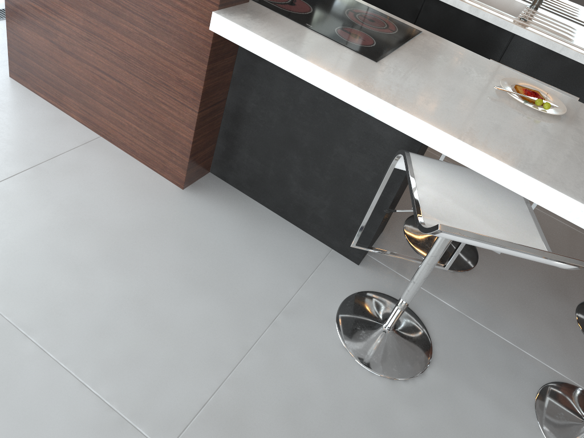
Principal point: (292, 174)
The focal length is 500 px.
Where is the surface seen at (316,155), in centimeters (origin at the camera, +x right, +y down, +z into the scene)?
(9, -7, 186)

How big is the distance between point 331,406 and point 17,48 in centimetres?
193

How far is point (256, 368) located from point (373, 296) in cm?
55

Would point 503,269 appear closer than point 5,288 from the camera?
No

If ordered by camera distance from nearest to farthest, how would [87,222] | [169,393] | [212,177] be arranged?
[169,393]
[87,222]
[212,177]

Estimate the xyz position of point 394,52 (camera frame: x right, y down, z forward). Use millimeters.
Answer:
(355, -418, 1737)

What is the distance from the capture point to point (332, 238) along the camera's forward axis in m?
1.99

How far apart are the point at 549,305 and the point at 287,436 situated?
4.33 feet

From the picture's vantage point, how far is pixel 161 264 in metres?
1.71

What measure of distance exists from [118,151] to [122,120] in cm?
15

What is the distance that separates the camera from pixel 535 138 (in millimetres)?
1495

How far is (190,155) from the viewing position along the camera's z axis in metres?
1.94

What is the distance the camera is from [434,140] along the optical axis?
138cm

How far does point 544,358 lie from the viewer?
1.86m

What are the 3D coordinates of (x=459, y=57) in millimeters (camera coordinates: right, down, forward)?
(632, -439, 1895)

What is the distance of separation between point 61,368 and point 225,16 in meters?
1.11

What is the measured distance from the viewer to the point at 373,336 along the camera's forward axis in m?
1.69

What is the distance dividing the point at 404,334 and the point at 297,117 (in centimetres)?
85

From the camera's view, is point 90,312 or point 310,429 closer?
point 310,429

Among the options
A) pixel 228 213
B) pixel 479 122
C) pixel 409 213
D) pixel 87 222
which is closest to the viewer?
pixel 479 122

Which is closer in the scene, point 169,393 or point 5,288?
point 169,393

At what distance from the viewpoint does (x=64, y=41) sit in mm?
2021

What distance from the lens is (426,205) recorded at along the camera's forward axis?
4.24 feet
